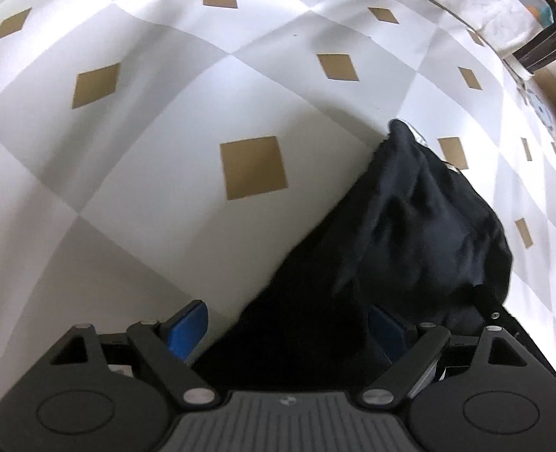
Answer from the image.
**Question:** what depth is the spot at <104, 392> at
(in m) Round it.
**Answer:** 0.05 m

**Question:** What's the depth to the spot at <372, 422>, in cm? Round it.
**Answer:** 5 cm

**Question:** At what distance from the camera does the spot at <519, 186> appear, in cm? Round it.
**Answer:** 36 cm

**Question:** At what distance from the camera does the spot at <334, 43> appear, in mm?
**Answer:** 319 mm

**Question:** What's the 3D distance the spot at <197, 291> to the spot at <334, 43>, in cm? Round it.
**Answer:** 32 cm

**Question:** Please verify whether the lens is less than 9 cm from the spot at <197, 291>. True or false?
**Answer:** false

